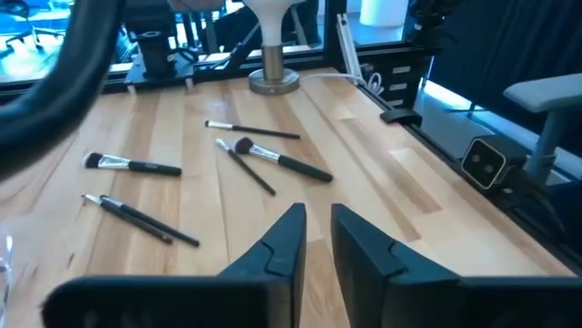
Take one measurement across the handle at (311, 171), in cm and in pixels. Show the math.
Actual size ≈ 7.1 cm
Edge pixels: (278, 158), (332, 179)
Size in the image = √((332 - 278)² + (179 - 158)²) = 58 px
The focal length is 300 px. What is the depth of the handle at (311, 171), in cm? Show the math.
Depth = focal length · actual size / size in the image = 300 · 7.1 / 58 = 36.7 cm
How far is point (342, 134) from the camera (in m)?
0.422
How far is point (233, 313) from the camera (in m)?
0.037
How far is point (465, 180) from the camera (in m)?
0.337
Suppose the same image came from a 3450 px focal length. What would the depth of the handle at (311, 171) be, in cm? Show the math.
Depth = focal length · actual size / size in the image = 3450 · 7.1 / 58 = 422.3 cm
